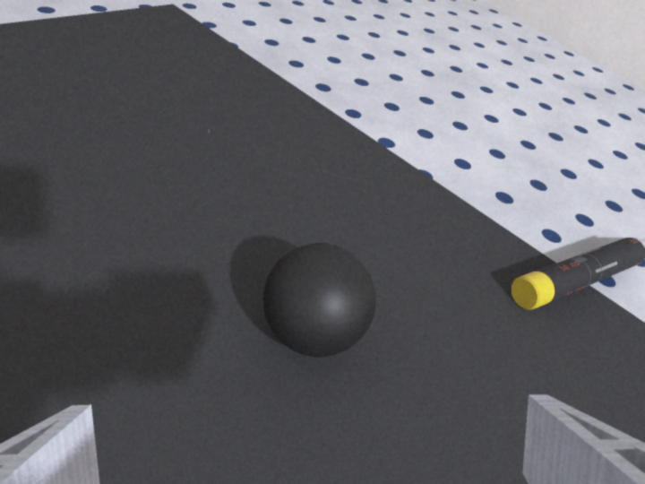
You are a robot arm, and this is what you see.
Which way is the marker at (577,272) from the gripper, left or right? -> Right.
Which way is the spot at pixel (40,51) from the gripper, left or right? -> Left.
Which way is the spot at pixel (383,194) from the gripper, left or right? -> Right.
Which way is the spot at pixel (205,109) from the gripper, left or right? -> Left.
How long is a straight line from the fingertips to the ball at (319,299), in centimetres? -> Roughly 11.6 cm.
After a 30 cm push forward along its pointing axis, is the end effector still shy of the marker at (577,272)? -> Nope.
